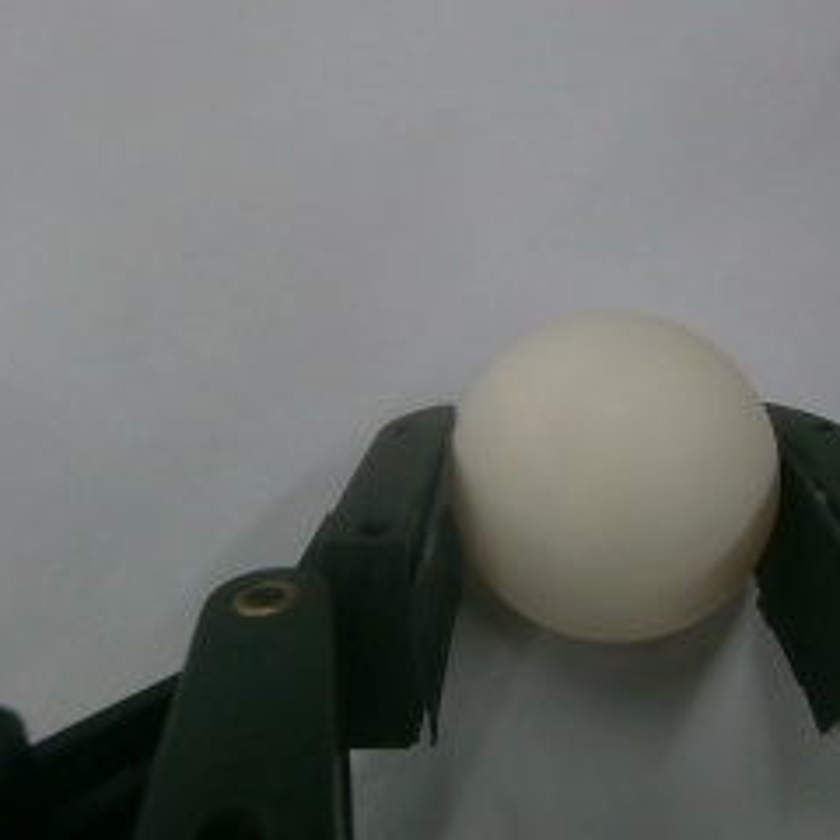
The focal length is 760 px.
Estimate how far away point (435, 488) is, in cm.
8.2
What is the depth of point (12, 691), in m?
0.094
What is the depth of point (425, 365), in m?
0.126
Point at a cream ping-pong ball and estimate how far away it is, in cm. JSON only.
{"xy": [617, 449], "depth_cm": 6.8}
